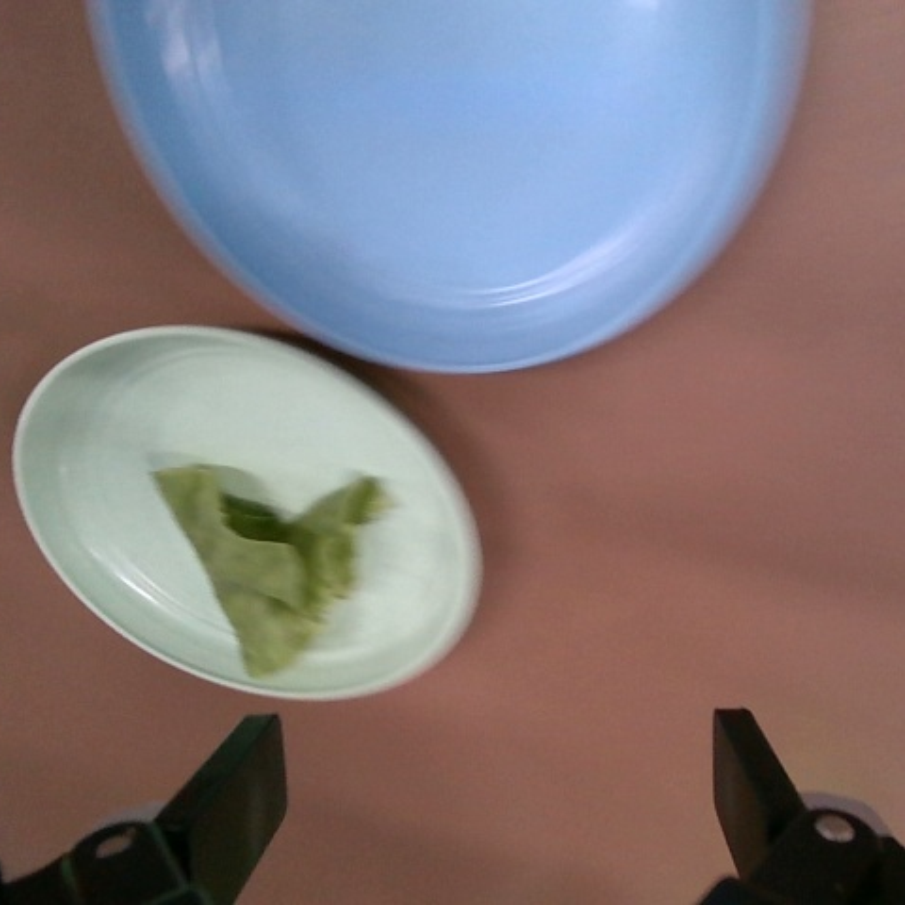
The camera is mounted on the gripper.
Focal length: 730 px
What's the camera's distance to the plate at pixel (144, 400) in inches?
Close to 12.1 inches.
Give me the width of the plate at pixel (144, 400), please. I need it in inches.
About 7.8 inches.
